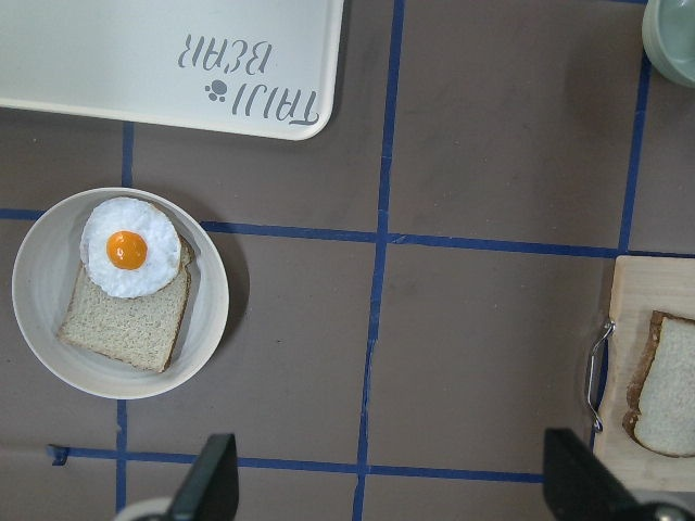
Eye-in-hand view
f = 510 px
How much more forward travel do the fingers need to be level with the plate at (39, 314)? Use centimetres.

About 31.5 cm.

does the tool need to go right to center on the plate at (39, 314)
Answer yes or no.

No.

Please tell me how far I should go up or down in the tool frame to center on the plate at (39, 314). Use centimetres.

2.8 cm down.

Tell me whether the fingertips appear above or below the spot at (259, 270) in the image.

Below.

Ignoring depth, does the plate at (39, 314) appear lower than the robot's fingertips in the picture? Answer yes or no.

No.

